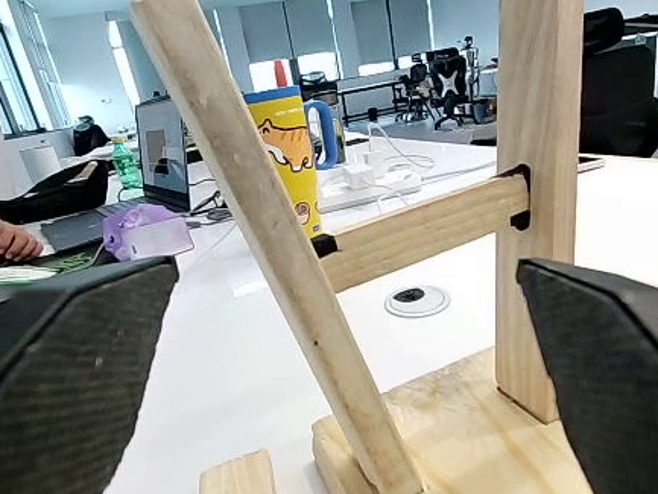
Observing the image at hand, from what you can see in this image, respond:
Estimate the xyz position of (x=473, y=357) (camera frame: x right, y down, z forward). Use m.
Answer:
(0.089, 0.068, 0.281)

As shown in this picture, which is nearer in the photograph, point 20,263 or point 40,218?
point 20,263

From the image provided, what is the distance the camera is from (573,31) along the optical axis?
197mm

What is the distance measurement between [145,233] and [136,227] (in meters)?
0.01

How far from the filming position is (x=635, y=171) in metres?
0.66

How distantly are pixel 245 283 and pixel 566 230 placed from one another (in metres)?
0.39

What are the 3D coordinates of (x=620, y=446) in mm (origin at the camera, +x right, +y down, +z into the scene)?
(41, 28, 64)

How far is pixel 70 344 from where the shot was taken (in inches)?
2.55

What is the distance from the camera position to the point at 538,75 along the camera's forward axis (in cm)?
20.4

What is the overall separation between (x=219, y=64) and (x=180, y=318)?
37.4 centimetres

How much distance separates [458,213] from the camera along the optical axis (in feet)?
0.67

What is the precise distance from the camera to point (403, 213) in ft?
0.64

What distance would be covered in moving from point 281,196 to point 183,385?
0.829ft

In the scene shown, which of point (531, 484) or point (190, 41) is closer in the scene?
point (190, 41)

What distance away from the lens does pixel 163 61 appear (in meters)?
0.14

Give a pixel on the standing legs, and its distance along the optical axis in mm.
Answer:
(541, 177), 210 mm

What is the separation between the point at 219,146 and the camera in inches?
5.94

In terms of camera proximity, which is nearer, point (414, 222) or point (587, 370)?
point (587, 370)
